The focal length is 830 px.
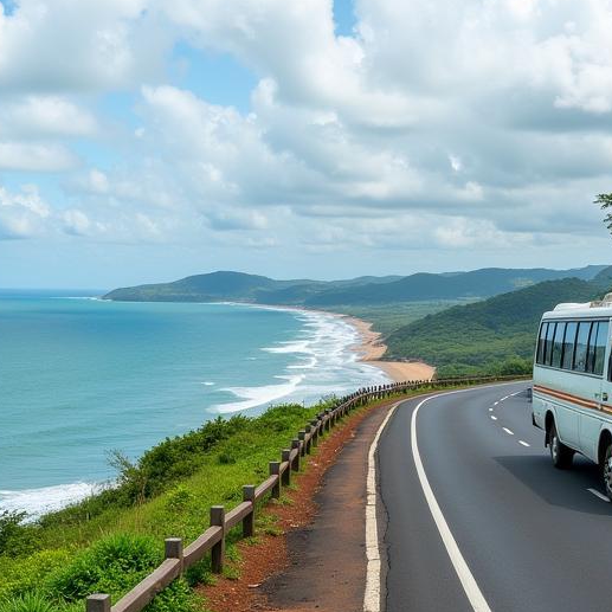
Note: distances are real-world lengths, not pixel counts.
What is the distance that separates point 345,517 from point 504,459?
812 centimetres

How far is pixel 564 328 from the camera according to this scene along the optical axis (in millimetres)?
17591

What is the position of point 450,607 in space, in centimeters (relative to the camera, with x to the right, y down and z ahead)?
(150, 313, 839)

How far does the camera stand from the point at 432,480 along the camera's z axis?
688 inches

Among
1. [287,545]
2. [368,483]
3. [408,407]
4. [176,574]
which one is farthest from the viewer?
[408,407]

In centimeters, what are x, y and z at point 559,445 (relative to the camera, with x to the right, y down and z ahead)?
(572, 317, 1818)

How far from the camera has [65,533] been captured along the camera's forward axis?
2134 cm

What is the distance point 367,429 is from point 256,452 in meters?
7.44

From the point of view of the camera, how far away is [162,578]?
24.8ft

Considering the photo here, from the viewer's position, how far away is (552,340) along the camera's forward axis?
18.7 meters

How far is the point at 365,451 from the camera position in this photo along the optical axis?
2326cm

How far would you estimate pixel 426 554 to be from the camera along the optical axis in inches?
426

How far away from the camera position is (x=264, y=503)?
14.2m

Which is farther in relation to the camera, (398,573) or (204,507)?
(204,507)

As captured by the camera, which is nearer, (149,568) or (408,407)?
(149,568)

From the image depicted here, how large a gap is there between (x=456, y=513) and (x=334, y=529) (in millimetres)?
2260

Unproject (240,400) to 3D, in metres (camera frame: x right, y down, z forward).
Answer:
(-6.00, 9.10, 80.08)

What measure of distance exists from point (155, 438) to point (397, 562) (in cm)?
5189

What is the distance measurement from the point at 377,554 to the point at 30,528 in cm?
2024

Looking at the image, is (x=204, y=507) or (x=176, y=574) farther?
(x=204, y=507)

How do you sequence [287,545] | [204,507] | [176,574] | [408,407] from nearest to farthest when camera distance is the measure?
[176,574], [287,545], [204,507], [408,407]

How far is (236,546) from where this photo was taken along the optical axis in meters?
11.1

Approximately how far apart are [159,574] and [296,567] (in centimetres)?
326
